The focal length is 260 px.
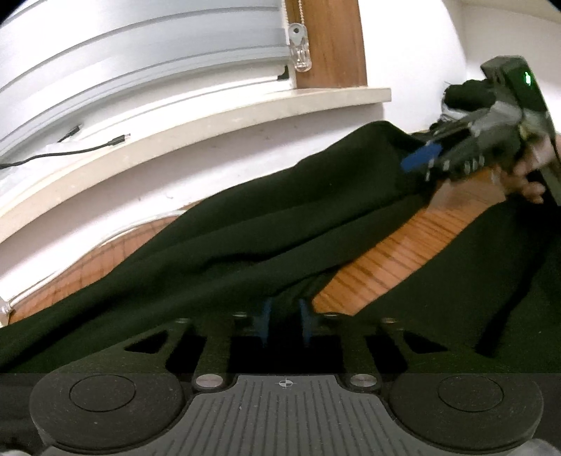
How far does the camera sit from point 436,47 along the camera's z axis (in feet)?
1.546

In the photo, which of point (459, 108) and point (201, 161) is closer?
point (201, 161)

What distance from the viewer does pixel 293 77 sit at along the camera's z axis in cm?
42.8

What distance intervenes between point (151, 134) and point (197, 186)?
0.109 m

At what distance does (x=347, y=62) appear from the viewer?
35.3cm

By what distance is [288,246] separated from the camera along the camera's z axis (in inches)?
8.66

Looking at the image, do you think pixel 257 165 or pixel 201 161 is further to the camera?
pixel 257 165

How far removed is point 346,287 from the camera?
0.194 meters

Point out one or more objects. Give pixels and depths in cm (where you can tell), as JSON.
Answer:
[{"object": "charging cable", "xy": [70, 153]}, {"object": "pale sill", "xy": [210, 130], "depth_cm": 27.1}, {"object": "wooden table", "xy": [403, 256], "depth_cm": 21.0}]

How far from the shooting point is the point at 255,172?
37.4 cm

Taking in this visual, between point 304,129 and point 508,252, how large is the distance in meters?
0.330

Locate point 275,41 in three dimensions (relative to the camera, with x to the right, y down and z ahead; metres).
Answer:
(-0.018, -0.341, 0.358)

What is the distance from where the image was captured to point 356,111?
1.396 ft

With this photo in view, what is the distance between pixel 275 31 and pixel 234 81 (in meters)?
0.121

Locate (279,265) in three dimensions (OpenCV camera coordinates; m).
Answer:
(-0.005, 0.019, 0.196)

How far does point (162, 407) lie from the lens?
4.6 centimetres

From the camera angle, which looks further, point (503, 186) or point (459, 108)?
point (459, 108)

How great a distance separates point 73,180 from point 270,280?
0.229 metres
